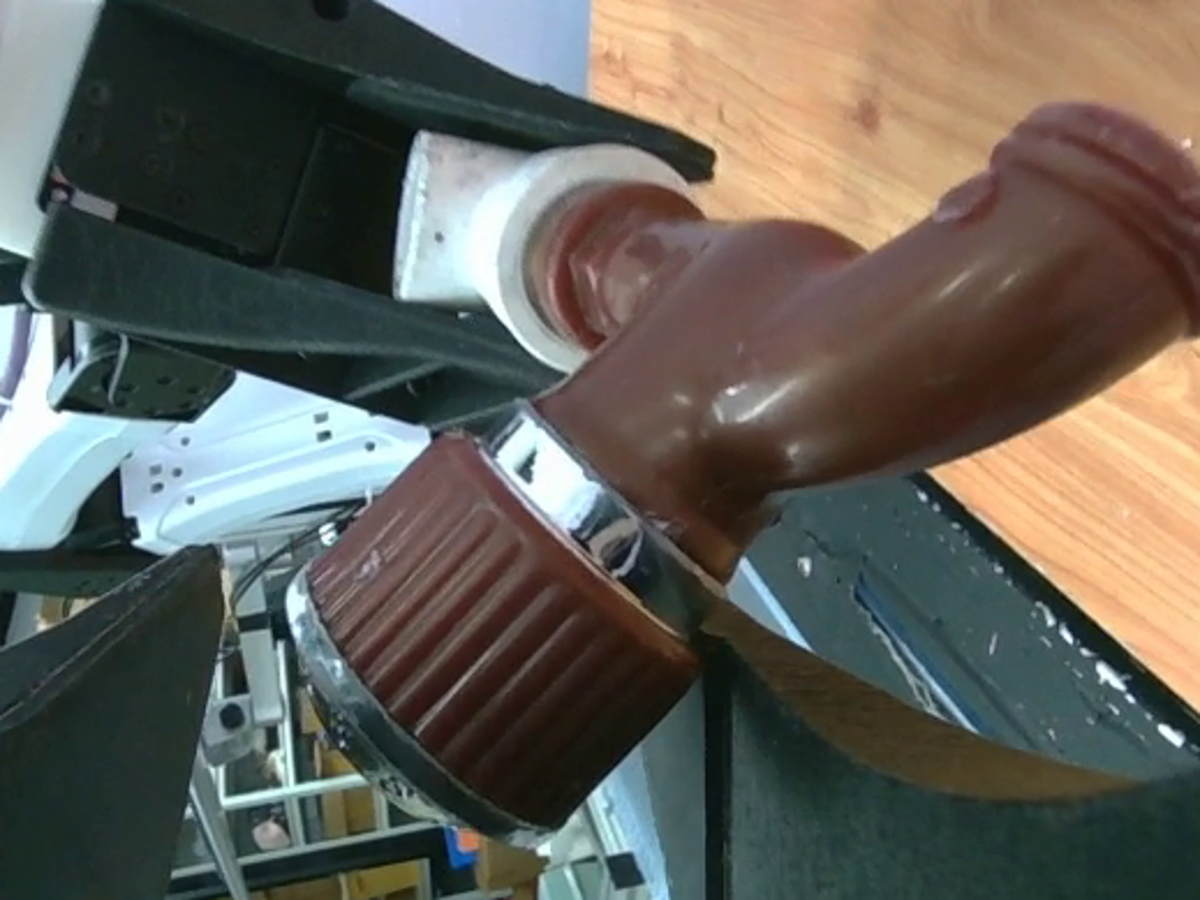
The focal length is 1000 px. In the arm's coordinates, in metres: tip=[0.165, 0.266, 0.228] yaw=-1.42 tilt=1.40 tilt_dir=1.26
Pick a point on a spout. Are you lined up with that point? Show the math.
Spout: at (972, 320)
Spot straight below the gripper: right of the picture
Offset right in the picture ≈ 0.057 m (measured parallel to the ground, though from here the point appears left of the landing spot)
Offset up in the picture ≈ 0.053 m
Picture right, in the arm's axes = (cos(yaw), sin(yaw)) = (cos(-1.42), sin(-1.42)) = (0.150, -0.989)
Picture up, in the arm's axes = (-sin(yaw), cos(yaw)) = (0.989, 0.150)
Move = offset right × picture right + offset up × picture up = 0.057 × (0.150, -0.989) + 0.053 × (0.989, 0.150) = (0.061, -0.048) m
Goal = tip + move = (0.165, 0.266) + (0.061, -0.048) = (0.226, 0.218) m
Length of the move = √(0.061² + (-0.048)²) = 0.078 m
Lined up (within 0.02 m)? 0.078 ≥ 0.02, so no
